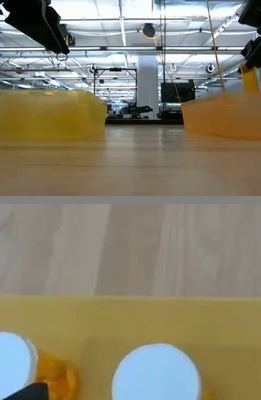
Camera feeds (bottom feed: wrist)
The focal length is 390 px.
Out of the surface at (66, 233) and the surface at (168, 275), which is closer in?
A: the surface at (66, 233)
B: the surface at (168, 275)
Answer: B
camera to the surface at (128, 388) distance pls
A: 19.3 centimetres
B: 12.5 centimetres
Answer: A
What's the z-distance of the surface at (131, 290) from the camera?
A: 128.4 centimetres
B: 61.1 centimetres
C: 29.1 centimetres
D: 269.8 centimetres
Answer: C
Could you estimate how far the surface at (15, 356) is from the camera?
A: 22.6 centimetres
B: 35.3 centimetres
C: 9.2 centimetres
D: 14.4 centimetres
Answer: A
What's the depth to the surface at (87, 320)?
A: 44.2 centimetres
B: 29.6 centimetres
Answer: B
